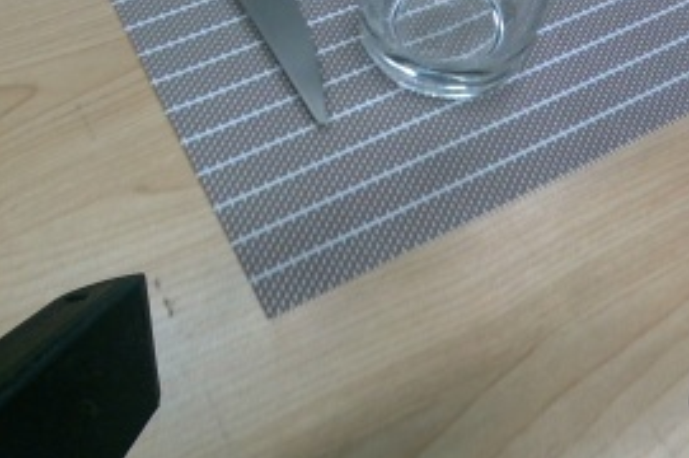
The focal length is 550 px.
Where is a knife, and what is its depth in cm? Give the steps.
Location: (283, 39)
Endpoints: (270, 50), (307, 27)
Apparent size = sqrt((307 - 270)^2 + (50 - 27)^2) = 44 px
Actual size: about 1.5 cm
Distance from the camera = focal length * actual size / apparent size = 550 * 1.5 / 44 = 18.8 cm
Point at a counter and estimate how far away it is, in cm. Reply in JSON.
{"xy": [547, 395], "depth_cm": 14.6}
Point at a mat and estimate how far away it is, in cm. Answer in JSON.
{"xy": [497, 138], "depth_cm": 17.3}
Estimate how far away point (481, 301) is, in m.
0.155
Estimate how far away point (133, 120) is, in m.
0.171
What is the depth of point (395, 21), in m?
0.188
